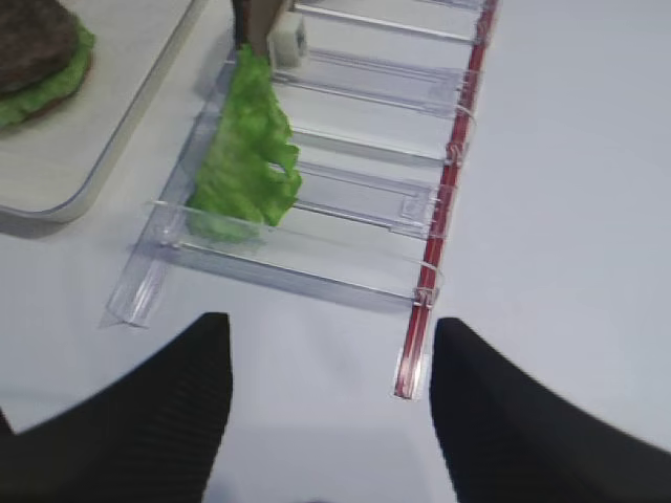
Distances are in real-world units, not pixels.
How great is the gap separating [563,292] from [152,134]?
0.974 feet

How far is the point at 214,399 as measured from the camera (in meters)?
0.105

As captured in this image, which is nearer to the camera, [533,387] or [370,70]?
[533,387]

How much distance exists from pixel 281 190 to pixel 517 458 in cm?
22.7

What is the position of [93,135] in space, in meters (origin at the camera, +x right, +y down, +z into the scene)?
(-0.174, -0.071, 0.368)

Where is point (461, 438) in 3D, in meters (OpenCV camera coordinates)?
(0.024, 0.039, 0.098)

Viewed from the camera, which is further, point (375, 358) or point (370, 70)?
point (370, 70)

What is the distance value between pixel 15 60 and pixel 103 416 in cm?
36.3

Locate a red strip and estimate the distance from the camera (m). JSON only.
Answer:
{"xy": [441, 212], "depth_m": 0.338}

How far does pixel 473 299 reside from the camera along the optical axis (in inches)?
12.27

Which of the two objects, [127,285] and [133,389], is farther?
[127,285]

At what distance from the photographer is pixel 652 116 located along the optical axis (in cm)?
36.9

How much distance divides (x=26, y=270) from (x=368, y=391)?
22.5cm

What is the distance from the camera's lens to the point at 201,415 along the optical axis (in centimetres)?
9.8

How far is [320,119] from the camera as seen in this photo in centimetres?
37.4

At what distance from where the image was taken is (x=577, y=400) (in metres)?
0.285

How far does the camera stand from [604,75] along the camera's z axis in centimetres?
38.6

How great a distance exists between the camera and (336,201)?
0.343 metres
